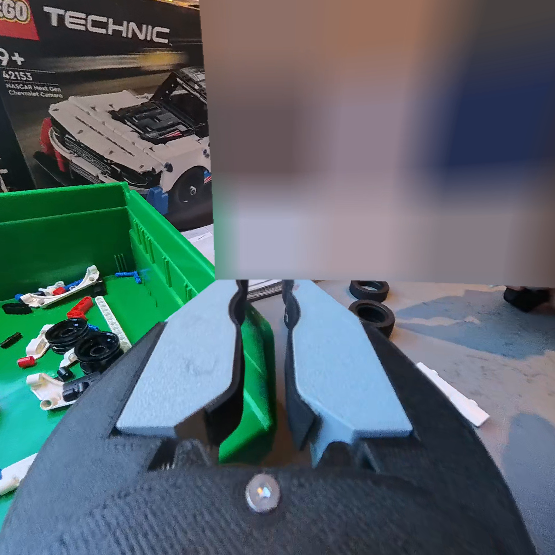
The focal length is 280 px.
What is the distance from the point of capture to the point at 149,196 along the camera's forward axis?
0.41m

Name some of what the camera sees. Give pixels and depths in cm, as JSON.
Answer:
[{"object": "green bin", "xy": [162, 248], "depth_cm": 22.7}]

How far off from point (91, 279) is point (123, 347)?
116 mm

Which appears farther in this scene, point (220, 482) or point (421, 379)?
point (421, 379)

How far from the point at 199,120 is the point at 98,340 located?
32.4 cm

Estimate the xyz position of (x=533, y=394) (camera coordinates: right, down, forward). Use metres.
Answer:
(0.203, 0.094, 0.229)

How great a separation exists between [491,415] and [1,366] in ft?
1.23

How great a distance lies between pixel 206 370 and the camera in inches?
2.96

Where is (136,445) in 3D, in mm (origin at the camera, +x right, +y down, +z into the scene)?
(-30, 36, 57)

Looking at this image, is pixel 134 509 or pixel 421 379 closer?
pixel 134 509

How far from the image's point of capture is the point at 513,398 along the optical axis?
0.22 meters

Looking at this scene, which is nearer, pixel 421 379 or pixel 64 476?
pixel 64 476

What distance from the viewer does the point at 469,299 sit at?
0.34 m

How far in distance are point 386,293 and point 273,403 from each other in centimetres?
22.6

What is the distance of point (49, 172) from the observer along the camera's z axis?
1.100 ft

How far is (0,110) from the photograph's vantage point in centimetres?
29.1

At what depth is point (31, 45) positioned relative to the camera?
0.935ft

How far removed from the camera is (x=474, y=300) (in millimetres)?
340
